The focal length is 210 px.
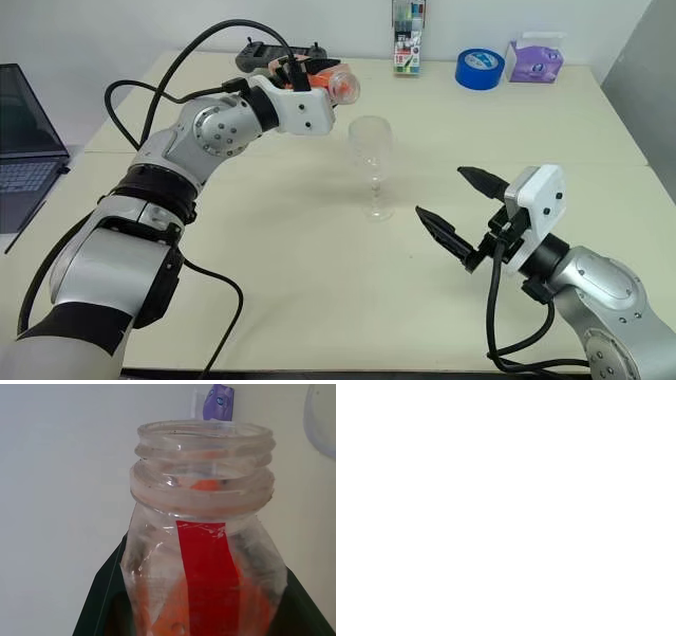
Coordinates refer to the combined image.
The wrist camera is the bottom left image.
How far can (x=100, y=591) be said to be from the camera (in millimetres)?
63

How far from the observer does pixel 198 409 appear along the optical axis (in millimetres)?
572

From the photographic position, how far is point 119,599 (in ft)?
0.20

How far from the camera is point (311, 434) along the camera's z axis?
272mm

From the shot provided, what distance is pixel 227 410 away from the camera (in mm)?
545

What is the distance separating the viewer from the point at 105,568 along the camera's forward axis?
7.0cm

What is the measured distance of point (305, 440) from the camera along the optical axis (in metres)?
0.28

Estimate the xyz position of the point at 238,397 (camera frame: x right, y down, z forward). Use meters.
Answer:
(0.182, -0.295, 0.533)

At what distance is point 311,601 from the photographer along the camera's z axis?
0.07 m

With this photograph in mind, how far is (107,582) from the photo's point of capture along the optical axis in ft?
0.22
